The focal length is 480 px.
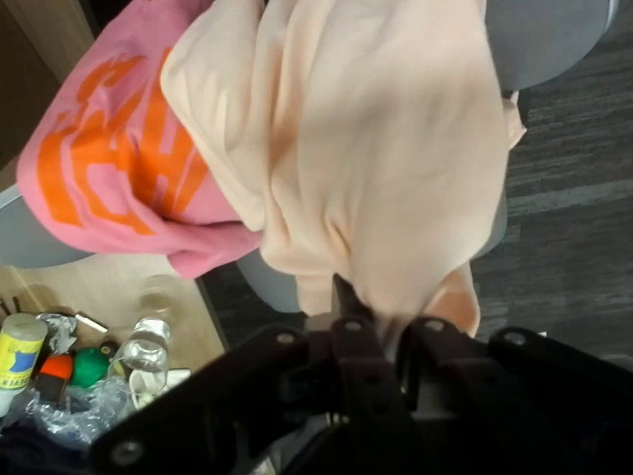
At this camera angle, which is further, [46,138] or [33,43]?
[33,43]

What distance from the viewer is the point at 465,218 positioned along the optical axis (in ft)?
0.481

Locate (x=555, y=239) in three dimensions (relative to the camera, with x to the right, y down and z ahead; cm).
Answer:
(74.0, 0.7, 157.0)

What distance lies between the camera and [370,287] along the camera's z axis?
0.147 meters

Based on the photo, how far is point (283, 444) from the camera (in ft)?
0.391

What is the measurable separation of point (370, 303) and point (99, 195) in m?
0.203

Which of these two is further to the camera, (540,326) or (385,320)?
(540,326)

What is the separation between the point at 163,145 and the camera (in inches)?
10.31

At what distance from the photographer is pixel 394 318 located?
5.65 inches

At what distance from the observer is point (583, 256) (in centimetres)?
160.9

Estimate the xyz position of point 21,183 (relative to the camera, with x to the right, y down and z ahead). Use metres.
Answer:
(-0.183, -0.033, 0.287)

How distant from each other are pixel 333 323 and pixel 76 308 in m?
0.793

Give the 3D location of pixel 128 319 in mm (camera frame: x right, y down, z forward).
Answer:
(-326, 143, 816)

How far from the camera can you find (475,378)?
101 millimetres

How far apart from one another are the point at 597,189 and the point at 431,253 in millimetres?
1549

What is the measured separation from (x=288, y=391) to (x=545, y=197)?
1.533m

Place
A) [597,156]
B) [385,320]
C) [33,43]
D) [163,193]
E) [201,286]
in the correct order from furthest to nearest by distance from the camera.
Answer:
[597,156] → [201,286] → [33,43] → [163,193] → [385,320]

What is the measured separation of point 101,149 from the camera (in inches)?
10.47

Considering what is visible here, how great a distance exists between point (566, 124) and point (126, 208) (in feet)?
4.499

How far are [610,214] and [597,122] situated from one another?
31.3cm

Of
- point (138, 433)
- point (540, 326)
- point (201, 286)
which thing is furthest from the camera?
point (540, 326)

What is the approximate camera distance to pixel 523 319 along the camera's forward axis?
177.4 cm
